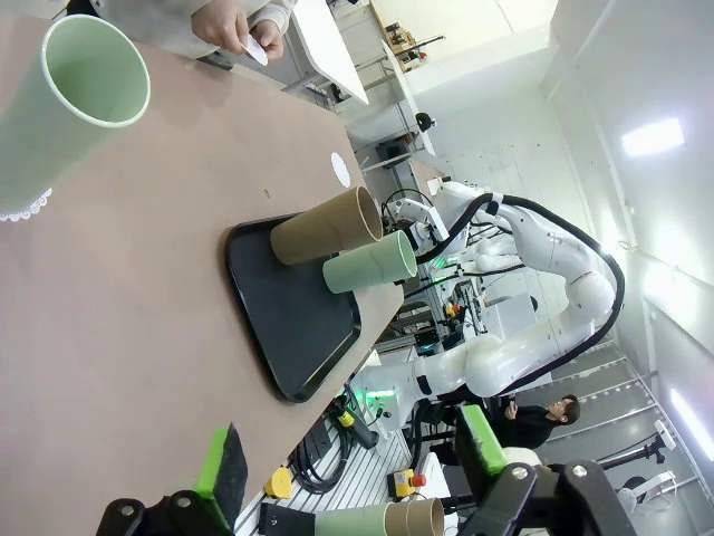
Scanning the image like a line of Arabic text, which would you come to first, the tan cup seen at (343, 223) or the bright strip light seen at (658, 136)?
the bright strip light

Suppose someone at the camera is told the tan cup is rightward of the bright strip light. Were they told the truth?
no

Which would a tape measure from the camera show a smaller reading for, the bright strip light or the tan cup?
the tan cup

